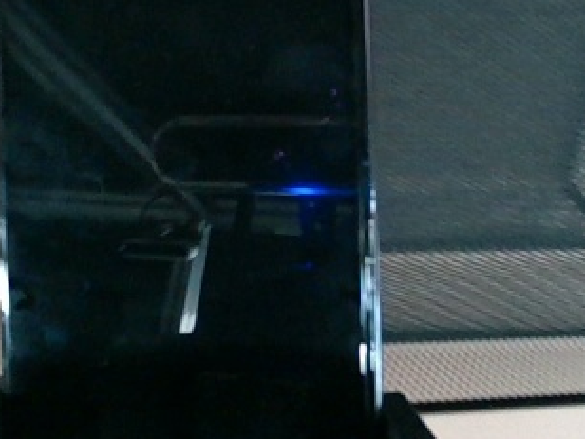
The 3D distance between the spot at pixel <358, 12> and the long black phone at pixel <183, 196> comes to 4.4 centimeters.
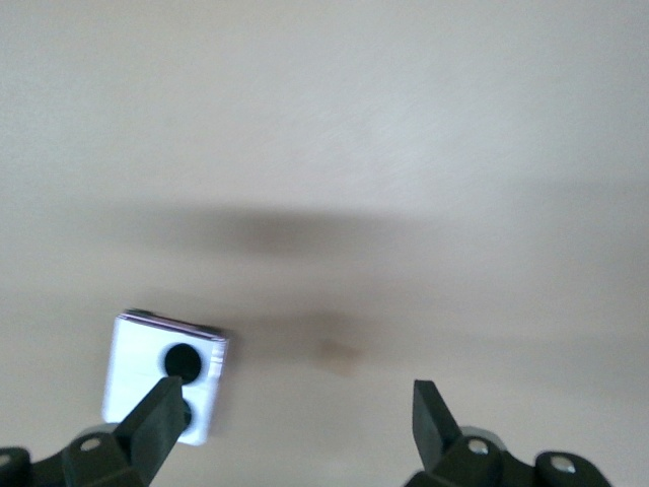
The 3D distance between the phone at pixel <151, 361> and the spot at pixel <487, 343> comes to 23.7 centimeters.
